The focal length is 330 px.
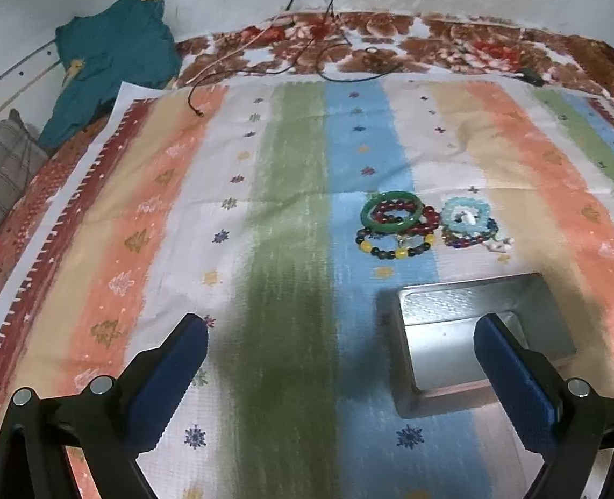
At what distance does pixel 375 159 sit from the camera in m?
0.467

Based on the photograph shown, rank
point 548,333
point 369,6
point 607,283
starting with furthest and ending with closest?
point 369,6
point 607,283
point 548,333

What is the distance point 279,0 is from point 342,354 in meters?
1.003

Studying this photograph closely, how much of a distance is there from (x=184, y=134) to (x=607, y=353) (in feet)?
2.366

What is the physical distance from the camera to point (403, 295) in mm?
256

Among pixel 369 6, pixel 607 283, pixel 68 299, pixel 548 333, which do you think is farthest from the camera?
pixel 369 6

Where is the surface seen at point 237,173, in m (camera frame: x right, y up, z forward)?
(-0.103, 0.110, 0.471)

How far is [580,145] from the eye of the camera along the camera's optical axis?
1.493 ft

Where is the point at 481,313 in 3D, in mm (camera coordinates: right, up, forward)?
(164, -64, 280)

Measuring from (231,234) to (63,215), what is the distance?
35.3cm

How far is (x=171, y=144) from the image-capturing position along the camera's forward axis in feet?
1.806

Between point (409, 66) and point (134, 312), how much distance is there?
76.4cm

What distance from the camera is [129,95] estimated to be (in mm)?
676

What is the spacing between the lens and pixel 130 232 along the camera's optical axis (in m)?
0.416

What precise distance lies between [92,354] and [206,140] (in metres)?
0.398

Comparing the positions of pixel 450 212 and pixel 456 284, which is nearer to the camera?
pixel 456 284

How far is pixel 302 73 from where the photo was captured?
0.695 m

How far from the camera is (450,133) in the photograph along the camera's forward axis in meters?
0.496

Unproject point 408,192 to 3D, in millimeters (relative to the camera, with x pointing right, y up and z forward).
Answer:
(132, 74, 414)

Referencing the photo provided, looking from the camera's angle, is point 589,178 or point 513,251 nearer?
point 513,251

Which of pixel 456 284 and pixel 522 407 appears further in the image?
pixel 456 284

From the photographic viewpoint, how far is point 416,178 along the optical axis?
0.422 m

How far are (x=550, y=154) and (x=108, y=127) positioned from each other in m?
0.920
